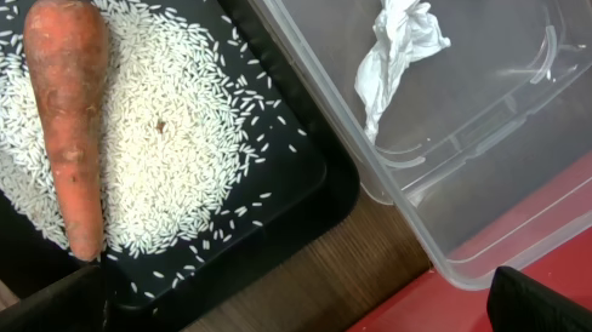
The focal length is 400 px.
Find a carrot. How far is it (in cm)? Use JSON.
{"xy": [64, 30], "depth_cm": 18.4}
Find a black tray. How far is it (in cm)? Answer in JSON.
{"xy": [313, 177], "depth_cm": 25.6}
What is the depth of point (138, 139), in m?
0.230
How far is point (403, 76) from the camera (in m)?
0.250
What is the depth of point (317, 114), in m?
0.243
